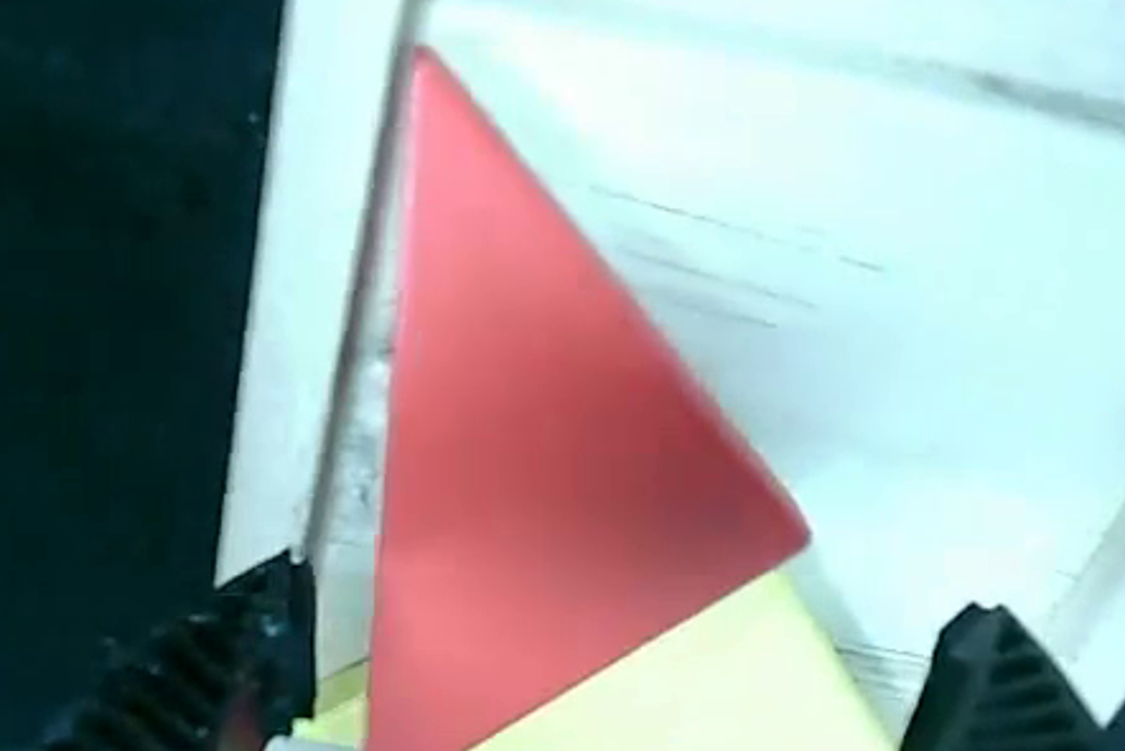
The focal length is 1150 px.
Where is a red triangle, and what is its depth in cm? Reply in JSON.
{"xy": [543, 482], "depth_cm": 14.6}
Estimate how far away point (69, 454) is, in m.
0.155
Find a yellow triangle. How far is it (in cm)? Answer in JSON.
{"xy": [696, 721], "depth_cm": 17.7}
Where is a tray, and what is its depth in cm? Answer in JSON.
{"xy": [342, 148], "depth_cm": 13.2}
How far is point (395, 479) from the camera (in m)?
0.147
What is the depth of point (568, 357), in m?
0.139
